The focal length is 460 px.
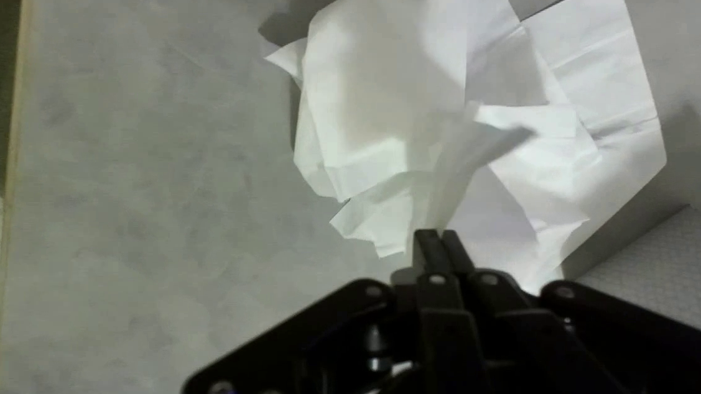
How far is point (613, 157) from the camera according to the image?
1.114 ft

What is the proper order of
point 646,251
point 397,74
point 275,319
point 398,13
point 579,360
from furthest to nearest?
point 275,319 → point 646,251 → point 397,74 → point 398,13 → point 579,360

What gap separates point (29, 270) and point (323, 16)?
0.392m

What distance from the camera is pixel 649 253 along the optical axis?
1.141 ft

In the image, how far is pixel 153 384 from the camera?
0.482 meters

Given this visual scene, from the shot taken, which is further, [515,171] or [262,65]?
[262,65]

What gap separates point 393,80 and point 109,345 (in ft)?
1.310

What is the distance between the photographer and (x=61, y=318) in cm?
47.0

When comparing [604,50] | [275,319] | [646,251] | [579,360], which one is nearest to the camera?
[579,360]

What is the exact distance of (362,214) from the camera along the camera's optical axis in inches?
14.34

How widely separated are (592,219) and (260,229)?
0.908 feet

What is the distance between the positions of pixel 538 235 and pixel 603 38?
145 millimetres

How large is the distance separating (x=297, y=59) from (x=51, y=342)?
1.350 ft

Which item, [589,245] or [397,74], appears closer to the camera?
[397,74]

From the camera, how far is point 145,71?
37.7 centimetres

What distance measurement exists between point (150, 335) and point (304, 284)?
175 millimetres

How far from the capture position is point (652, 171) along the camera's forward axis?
343 millimetres

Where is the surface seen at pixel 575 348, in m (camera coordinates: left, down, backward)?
(-0.045, 0.030, -0.090)

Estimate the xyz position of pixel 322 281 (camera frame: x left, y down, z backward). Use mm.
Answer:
(26, 78, -418)

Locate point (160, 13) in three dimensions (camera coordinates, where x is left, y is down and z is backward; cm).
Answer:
(14.7, -14.2, -36.1)

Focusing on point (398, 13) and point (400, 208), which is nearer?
point (398, 13)

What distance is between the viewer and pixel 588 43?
1.039 feet

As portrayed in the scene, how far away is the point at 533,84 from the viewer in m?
0.310
